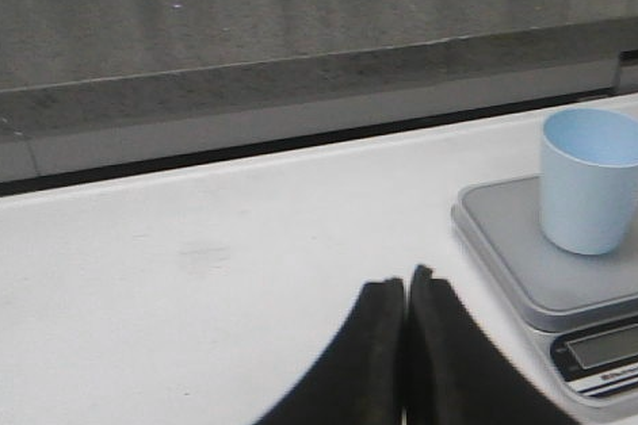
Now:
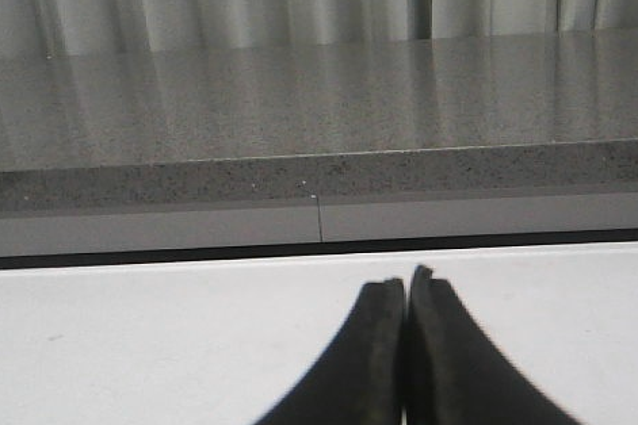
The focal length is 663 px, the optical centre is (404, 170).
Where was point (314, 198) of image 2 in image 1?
[20, 134]
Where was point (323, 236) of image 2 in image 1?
[38, 170]
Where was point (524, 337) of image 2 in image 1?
[257, 252]
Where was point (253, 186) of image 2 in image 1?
out of view
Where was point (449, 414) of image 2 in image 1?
on the gripper
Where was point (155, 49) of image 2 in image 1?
out of view
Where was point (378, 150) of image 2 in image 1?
[87, 80]
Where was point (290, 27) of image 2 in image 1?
out of view
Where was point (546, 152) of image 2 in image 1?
[265, 69]
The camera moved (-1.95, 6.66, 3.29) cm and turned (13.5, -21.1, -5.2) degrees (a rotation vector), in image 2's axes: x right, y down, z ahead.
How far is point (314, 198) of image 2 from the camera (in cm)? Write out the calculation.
Match in image 1: (20, 134)
Lens distortion: small
Without the rotation = (20, 134) rotated by (-13.5, 21.1, 5.2) degrees = (295, 267)
Disparity in y = 267 - 198 = 69 px
Pixels from centre = 267 - 170 = 97 px
Depth = (focal length · move down - pixels from centre · move ahead) / disparity = (663 · 6.66 - 97 · 3.29) / 69 = (4415.58 - 319.13) / 69 = 4096.45 / 69 = 59.4 cm
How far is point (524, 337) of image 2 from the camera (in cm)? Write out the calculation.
Match in image 1: (257, 252)
Lens distortion: small
Without the rotation = (257, 252) rotated by (-13.5, 21.1, 5.2) degrees = (489, 414)
Disparity in y = 414 - 337 = 77 px
Pixels from centre = 414 - 170 = 244 px
Depth = (focal length · move down - pixels from centre · move ahead) / disparity = (663 · 6.66 - 244 · 3.29) / 77 = (4415.58 - 802.76) / 77 = 3612.82 / 77 = 46.9 cm
